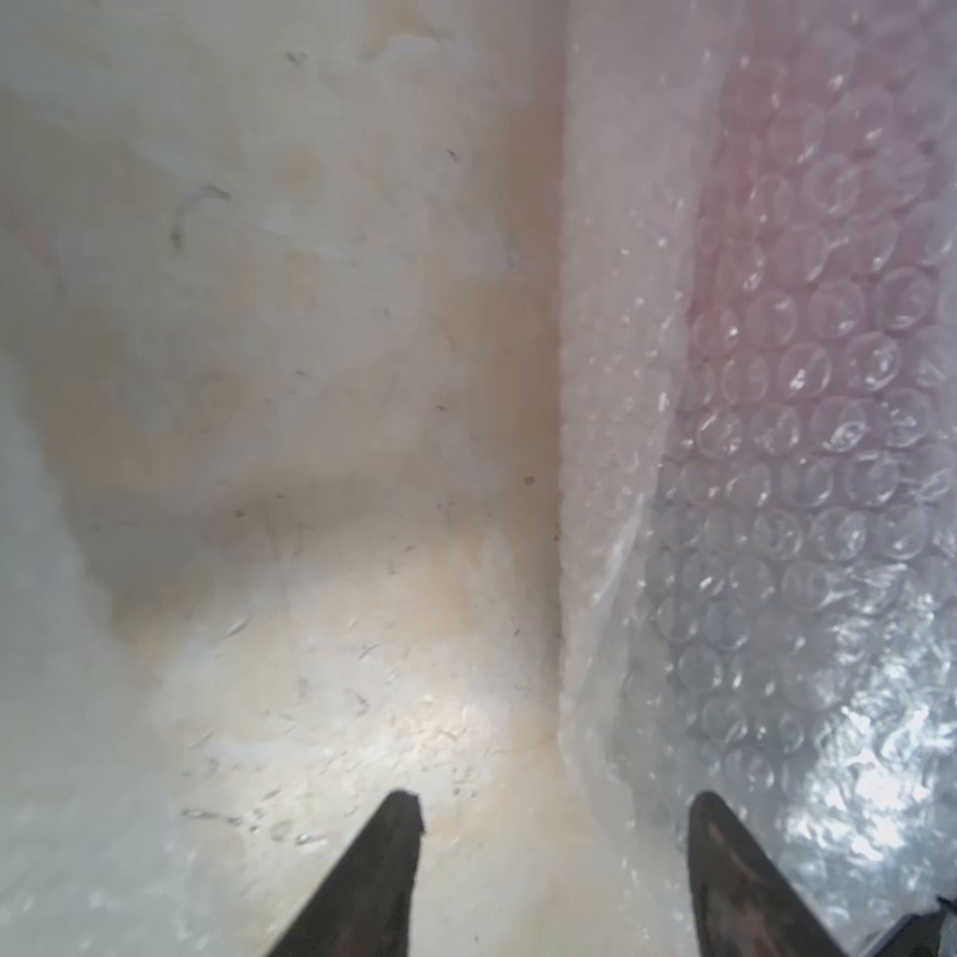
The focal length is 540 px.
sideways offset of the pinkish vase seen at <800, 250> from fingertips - Right by 4.9 cm
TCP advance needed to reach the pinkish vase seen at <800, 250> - 4.0 cm
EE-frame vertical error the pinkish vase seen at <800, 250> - Up by 8.0 cm
